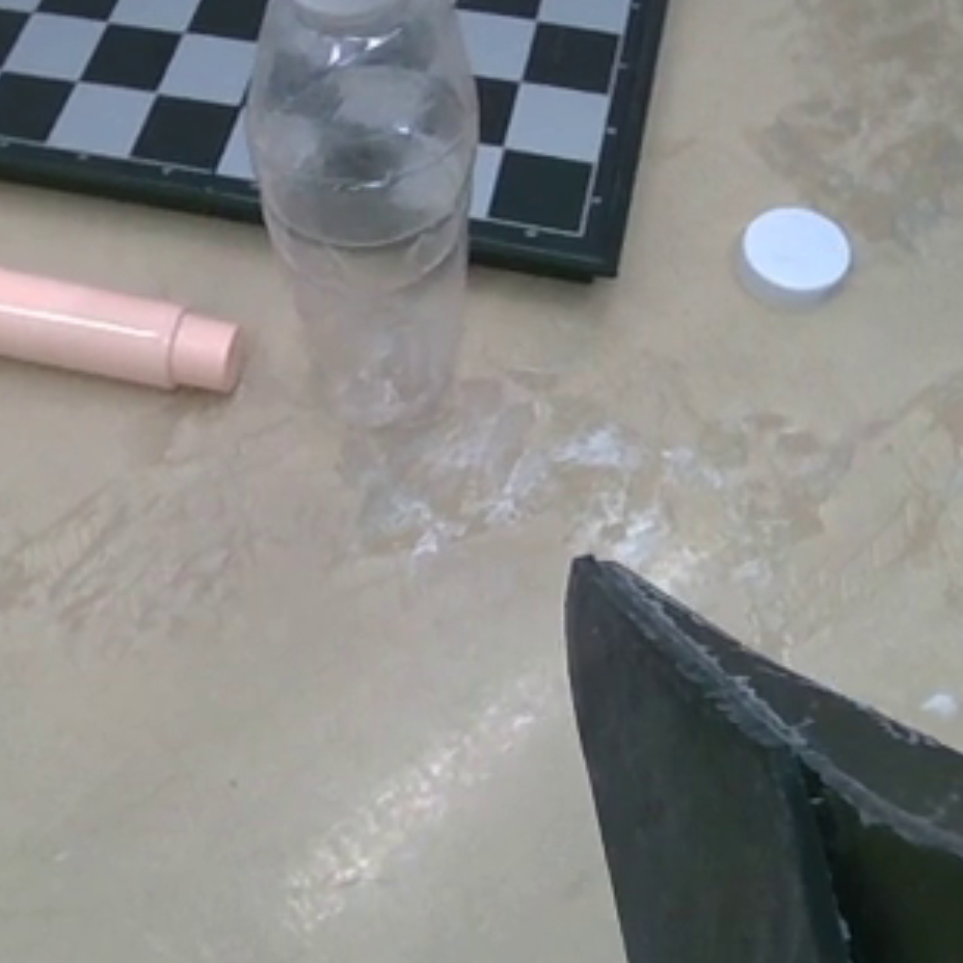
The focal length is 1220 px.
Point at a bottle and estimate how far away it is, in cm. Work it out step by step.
Pixel: (366, 104)
Opposite edges: (252, 165), (473, 111)
Span in pixels = √((473 - 252)² + (165 - 111)²) = 228 px
True span ≈ 6.0 cm
Distance = focal length × true span / span in pixels = 1220 × 6.0 / 228 = 32.1 cm
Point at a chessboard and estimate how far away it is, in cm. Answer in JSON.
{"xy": [76, 57], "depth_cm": 51.3}
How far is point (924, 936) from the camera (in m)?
0.06
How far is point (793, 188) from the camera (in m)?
0.47
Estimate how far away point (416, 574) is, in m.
0.40
